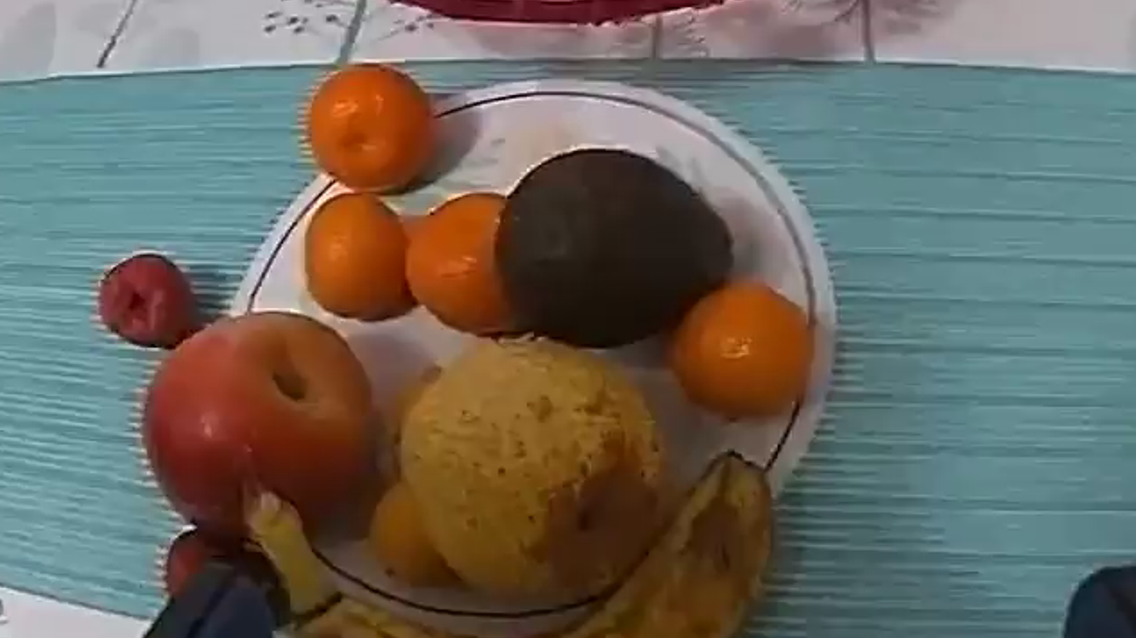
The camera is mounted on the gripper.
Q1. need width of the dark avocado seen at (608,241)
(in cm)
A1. Approx. 6.7 centimetres

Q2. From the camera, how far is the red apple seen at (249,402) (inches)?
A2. Approx. 11.0 inches

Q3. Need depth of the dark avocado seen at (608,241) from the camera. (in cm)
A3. Approx. 29.0 centimetres

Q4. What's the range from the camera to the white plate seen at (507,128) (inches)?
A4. Approx. 15.6 inches

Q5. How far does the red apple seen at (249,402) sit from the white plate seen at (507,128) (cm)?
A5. Approx. 15.6 centimetres

